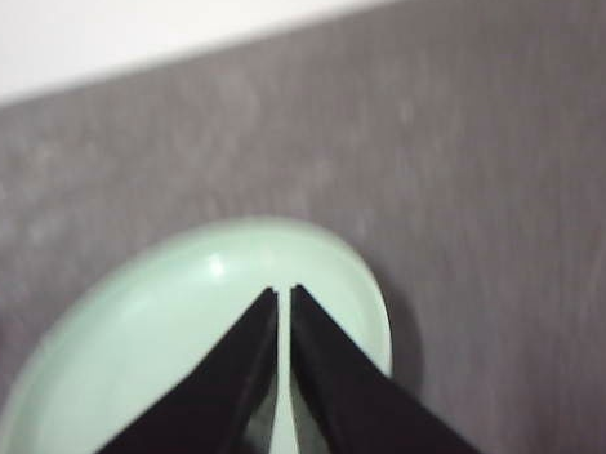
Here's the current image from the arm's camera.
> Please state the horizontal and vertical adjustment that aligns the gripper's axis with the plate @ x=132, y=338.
Move the gripper 0.087 meters to the left and 0.144 meters down.
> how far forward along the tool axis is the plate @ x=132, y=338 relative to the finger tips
Roughly 0.175 meters.
